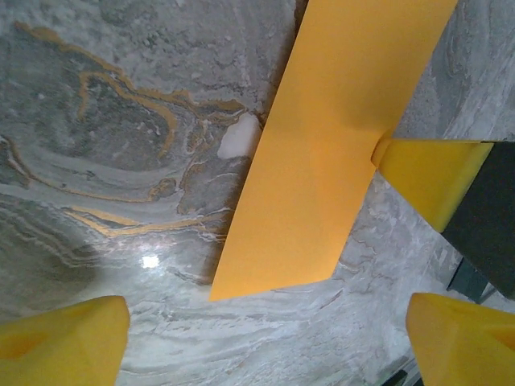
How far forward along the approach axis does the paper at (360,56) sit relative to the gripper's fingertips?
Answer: 7.8 centimetres
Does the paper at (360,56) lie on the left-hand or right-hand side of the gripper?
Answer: right
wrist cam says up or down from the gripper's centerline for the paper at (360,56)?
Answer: up
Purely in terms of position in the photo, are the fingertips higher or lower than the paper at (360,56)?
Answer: lower
